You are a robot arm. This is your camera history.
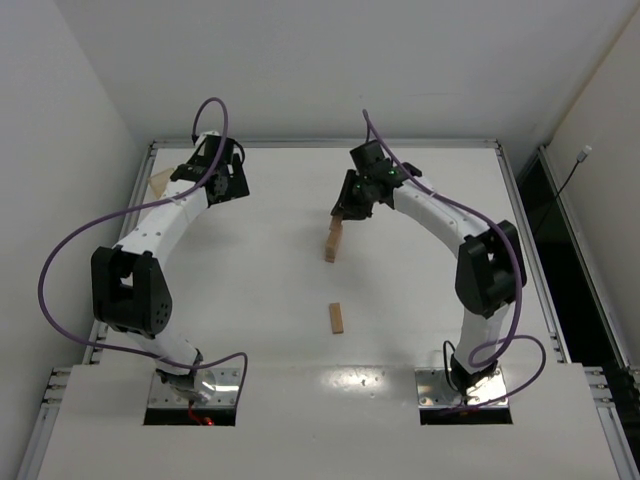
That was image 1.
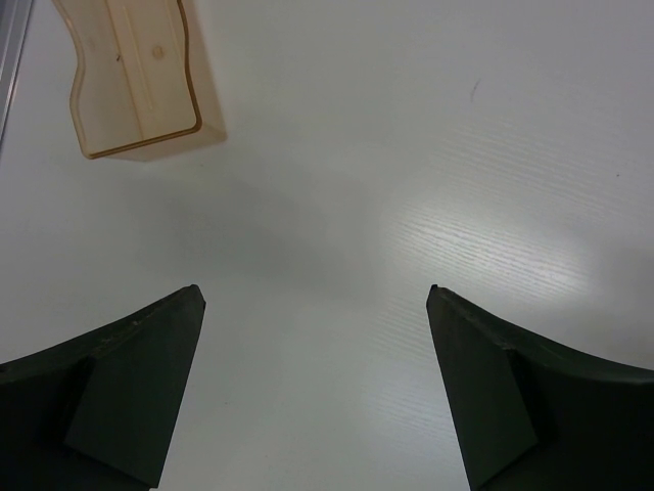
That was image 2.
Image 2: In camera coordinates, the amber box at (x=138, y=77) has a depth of 30.4 centimetres.
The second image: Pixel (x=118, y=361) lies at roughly 9.1 centimetres from the camera.
